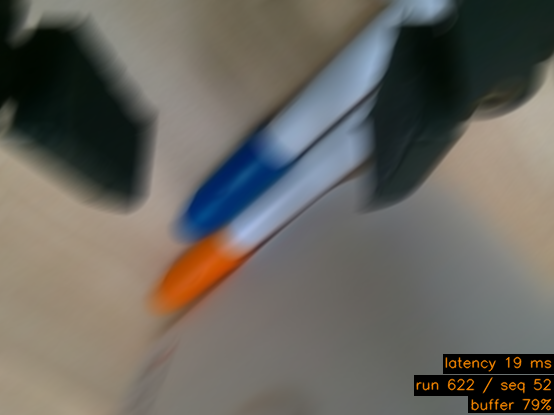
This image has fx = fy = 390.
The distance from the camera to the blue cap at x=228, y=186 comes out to 5 in.
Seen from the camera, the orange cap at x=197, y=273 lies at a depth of 6 in.
